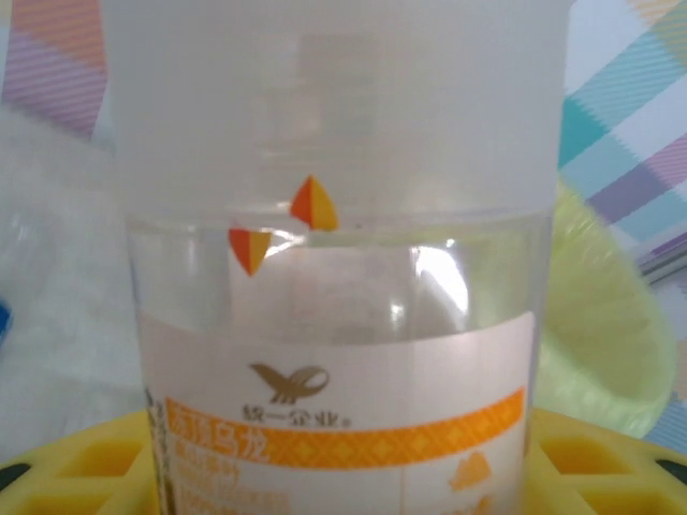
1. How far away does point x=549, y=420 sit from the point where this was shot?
It's about 7.0 cm away.
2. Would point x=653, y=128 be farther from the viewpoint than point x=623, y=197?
No
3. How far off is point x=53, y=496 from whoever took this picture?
Maybe 5.4 cm.
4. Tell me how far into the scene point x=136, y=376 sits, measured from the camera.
It's roughly 36.3 cm from the lens.
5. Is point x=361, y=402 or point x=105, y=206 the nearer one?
Point x=361, y=402, by the look of it.
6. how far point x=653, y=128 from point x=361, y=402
Around 64.5 cm.
